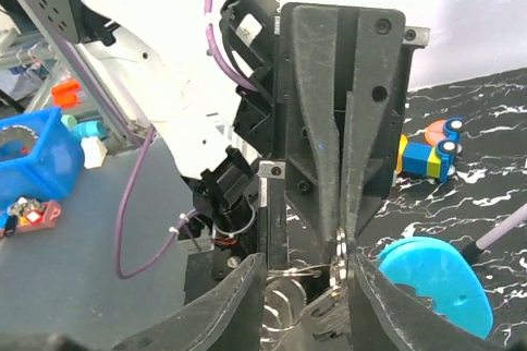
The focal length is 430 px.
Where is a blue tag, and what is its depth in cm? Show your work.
Position in the image: (436, 283)
Edges: (431, 298), (461, 255)
Size in the image = √((461 - 431)² + (298 - 255)²) = 52 px
True size ≈ 2.2 cm
Distance from the camera = focal length · true size / size in the image = 430 · 2.2 / 52 = 18.2 cm
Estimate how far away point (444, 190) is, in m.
0.638
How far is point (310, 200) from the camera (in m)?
0.212
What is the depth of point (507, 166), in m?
0.642
